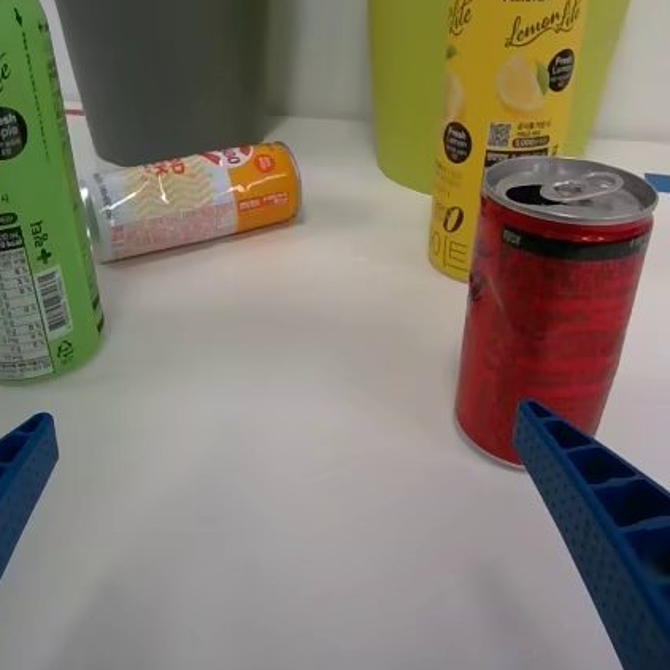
If the wrist rolled 180 degrees so the camera is upside down, would the slim orange-and-white can near [210, 196] show up to the right or left of the yellow bottle near [518, 18]? -> Right.
If the image were flipped so that left becomes right, which side of the yellow bottle near [518, 18] would the slim orange-and-white can near [210, 196] be on, left or right? -> Right.
If someone wrongly assumed the slim orange-and-white can near [210, 196] and the red can near [554, 272] were equally far from the camera, would they overestimate or underestimate how big the slim orange-and-white can near [210, 196] is compared with the red can near [554, 272]? -> Underestimate.
Does the red can near [554, 272] miss out on being the more distant of it and the yellow bottle near [518, 18] from the lens? -> Yes.
Tearing strips off a print of this image starting at its top, which of the yellow bottle near [518, 18] or the slim orange-and-white can near [210, 196] is torn away first? -> The yellow bottle.
